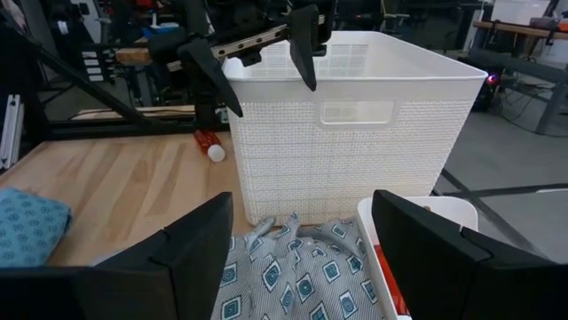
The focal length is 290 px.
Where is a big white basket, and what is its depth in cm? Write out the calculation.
Location: (355, 116)
Edges: (234, 144), (473, 100)
Size in pixels = √((473 − 234)² + (144 − 100)²) = 243 px
Physical size ≈ 27.3 cm
Depth = focal length × physical size / size in pixels = 290 × 27.3 / 243 = 32.6 cm
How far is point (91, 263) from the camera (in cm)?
35.7
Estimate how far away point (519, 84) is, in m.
3.10
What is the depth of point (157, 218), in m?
0.43
